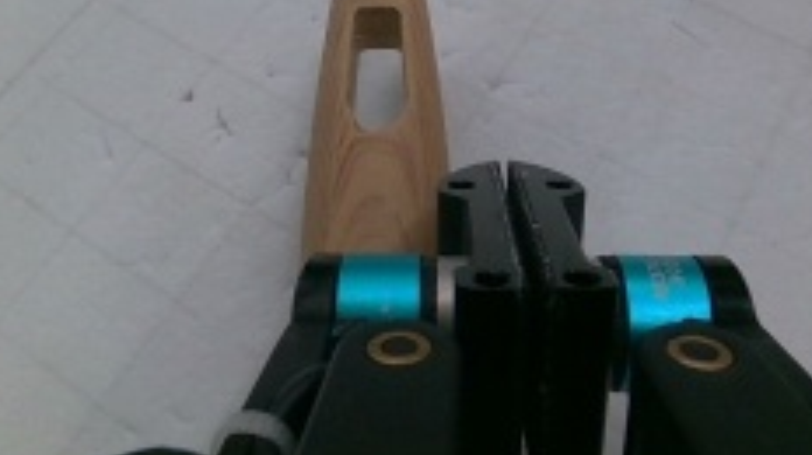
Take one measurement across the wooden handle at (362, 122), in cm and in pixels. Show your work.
Actual size ≈ 1.7 cm
Edges: (317, 117), (442, 131)
Size in the image = √((442 - 317)² + (131 - 117)²) = 126 px
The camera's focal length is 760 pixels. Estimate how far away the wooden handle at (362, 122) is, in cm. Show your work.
Depth = focal length × actual size / size in the image = 760 × 1.7 / 126 = 10.3 cm
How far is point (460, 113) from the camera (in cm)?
13.9
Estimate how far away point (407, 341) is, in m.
0.071
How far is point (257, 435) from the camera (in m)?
0.065
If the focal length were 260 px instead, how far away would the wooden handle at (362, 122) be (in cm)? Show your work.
Depth = focal length × actual size / size in the image = 260 × 1.7 / 126 = 3.5 cm
